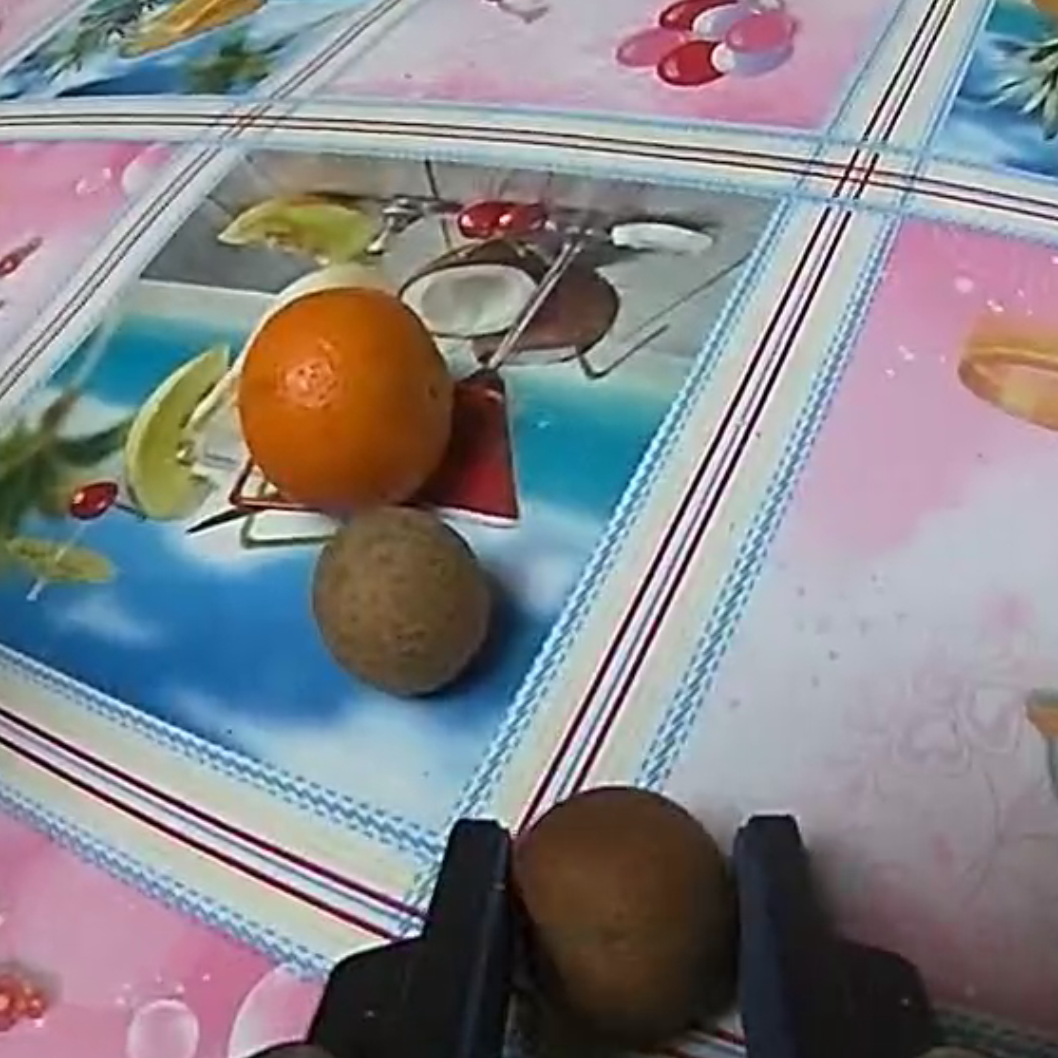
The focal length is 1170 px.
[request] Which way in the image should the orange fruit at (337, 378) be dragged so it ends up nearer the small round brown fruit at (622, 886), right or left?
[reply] right
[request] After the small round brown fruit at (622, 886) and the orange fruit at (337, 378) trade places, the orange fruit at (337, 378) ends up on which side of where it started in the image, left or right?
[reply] right
